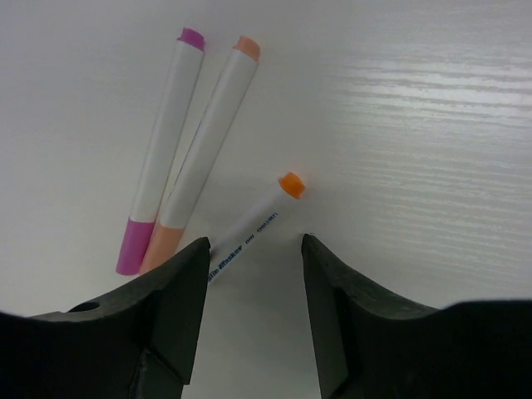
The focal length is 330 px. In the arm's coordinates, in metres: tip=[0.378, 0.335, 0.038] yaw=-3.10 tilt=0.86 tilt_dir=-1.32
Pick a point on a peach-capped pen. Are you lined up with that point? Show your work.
Peach-capped pen: pixel (204, 150)
Where the gripper would land if it went straight down: (257, 243)
Offset right in the image: about -0.021 m
Offset up in the image: about 0.042 m
Image right, in the arm's axes = (cos(yaw), sin(yaw)) = (cos(-3.10), sin(-3.10)) = (-0.999, -0.042)
Image up, in the arm's axes = (-sin(yaw), cos(yaw)) = (0.042, -0.999)
Move = offset right * image right + offset up * image up = -0.021 * (-0.999, -0.042) + 0.042 * (0.042, -0.999) = (0.023, -0.041) m
Goal = tip + move = (0.378, 0.335) + (0.023, -0.041) = (0.401, 0.294) m
Distance to move = sqrt(0.023^2 + (-0.041)^2) = 0.047 m
Lined up (within 0.02 m)? 0.047 >= 0.02, so no
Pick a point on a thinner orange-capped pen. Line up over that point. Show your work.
Thinner orange-capped pen: pixel (253, 223)
Where the gripper would land if it went straight down: (257, 243)
Offset right in the image: about -0.001 m
Offset up in the image: about 0.009 m
Image right, in the arm's axes = (cos(yaw), sin(yaw)) = (cos(-3.10), sin(-3.10)) = (-0.999, -0.042)
Image up, in the arm's axes = (-sin(yaw), cos(yaw)) = (0.042, -0.999)
Move = offset right * image right + offset up * image up = -0.001 * (-0.999, -0.042) + 0.009 * (0.042, -0.999) = (0.001, -0.009) m
Goal = tip + move = (0.378, 0.335) + (0.001, -0.009) = (0.379, 0.326) m
Distance to move = sqrt(0.001^2 + (-0.009)^2) = 0.009 m
Lined up before moving (within 0.02 m)? 0.009 < 0.02, so yes
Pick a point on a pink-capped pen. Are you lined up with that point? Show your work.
Pink-capped pen: pixel (162, 158)
Where the gripper would land if it went straight down: (257, 243)
Offset right in the image: about -0.042 m
Offset up in the image: about 0.040 m
Image right, in the arm's axes = (cos(yaw), sin(yaw)) = (cos(-3.10), sin(-3.10)) = (-0.999, -0.042)
Image up, in the arm's axes = (-sin(yaw), cos(yaw)) = (0.042, -0.999)
Move = offset right * image right + offset up * image up = -0.042 * (-0.999, -0.042) + 0.040 * (0.042, -0.999) = (0.044, -0.038) m
Goal = tip + move = (0.378, 0.335) + (0.044, -0.038) = (0.422, 0.297) m
Distance to move = sqrt(0.044^2 + (-0.038)^2) = 0.058 m
Lined up (within 0.02 m)? 0.058 >= 0.02, so no
